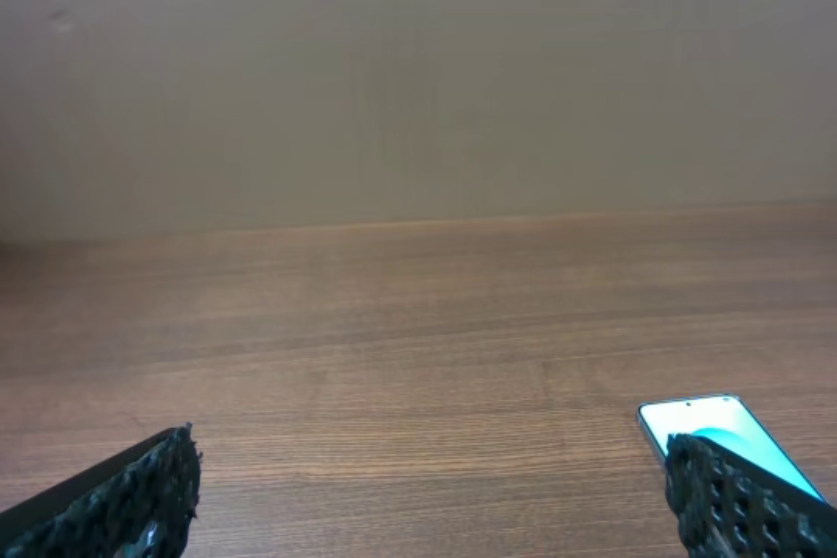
approach-axis distance from fingertips to the phone:
17.5cm.
L/R of the phone w.r.t. gripper:
Right.
